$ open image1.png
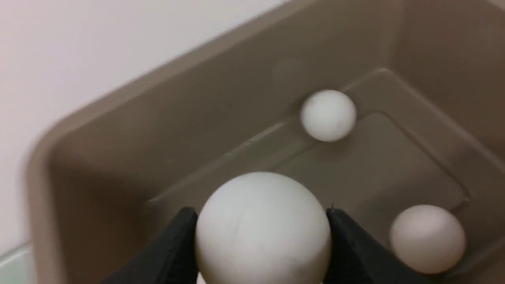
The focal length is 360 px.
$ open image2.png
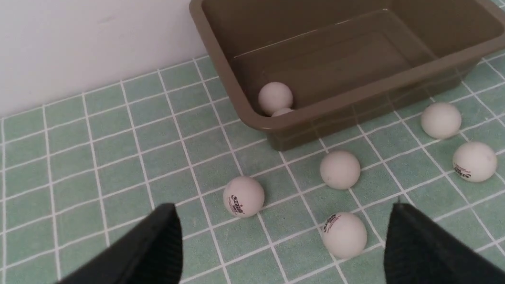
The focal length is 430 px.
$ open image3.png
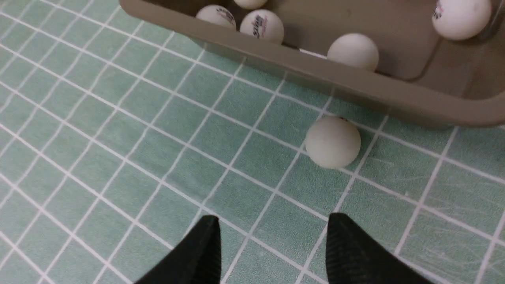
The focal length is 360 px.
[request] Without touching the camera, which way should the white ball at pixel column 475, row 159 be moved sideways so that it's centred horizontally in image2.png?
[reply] Left.
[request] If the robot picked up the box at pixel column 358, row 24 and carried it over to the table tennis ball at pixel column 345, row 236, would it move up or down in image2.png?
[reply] Down.
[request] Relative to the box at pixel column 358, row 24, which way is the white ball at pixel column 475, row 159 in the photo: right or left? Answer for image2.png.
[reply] Right.
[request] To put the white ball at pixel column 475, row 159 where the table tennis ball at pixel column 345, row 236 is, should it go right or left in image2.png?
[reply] Left.
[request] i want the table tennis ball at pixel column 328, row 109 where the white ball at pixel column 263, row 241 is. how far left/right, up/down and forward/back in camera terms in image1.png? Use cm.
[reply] 5 cm left, 5 cm down, 18 cm back.
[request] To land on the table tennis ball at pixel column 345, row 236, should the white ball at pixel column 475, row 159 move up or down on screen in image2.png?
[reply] Down.
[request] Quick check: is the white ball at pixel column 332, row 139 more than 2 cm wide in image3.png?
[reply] Yes.
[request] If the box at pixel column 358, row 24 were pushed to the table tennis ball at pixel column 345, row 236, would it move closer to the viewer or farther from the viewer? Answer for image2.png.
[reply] Closer.
